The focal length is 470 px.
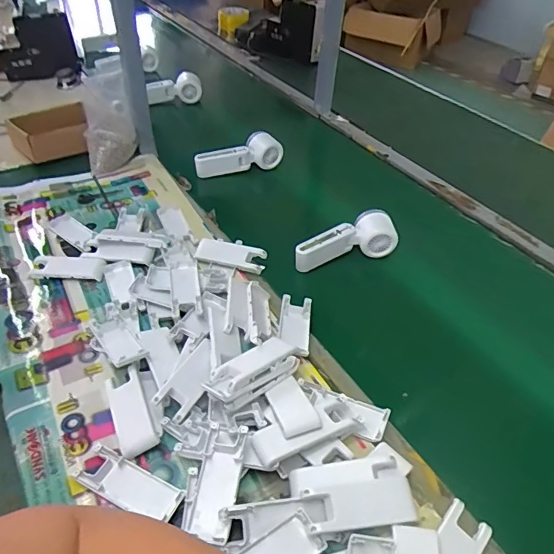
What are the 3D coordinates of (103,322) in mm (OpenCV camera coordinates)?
(-217, 57, 585)

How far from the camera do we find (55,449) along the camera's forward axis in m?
0.47

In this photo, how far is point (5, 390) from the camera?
51.6cm

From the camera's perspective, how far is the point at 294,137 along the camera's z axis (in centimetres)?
142.1

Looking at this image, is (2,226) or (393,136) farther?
(393,136)

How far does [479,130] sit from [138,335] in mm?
942

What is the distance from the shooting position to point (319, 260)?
71.0cm

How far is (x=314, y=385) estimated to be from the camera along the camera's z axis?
1.741 feet

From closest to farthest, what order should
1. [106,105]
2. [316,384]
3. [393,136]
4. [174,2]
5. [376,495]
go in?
[376,495]
[316,384]
[106,105]
[393,136]
[174,2]

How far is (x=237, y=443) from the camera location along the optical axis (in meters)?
0.45

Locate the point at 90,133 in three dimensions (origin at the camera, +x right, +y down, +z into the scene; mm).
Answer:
(-341, -262, 864)

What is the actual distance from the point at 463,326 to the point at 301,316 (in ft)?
0.73

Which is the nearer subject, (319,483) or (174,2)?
(319,483)

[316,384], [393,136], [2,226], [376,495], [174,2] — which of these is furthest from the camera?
[174,2]

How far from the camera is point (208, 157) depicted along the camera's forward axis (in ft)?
2.90

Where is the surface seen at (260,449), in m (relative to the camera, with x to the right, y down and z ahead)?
(-0.016, 0.166, 0.449)

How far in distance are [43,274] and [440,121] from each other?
94.5cm

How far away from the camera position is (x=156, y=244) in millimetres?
699

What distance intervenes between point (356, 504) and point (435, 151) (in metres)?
0.84

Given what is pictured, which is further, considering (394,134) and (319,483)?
(394,134)

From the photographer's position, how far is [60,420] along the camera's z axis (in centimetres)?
49.1

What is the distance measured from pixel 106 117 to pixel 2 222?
0.852ft

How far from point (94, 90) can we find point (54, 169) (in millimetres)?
168
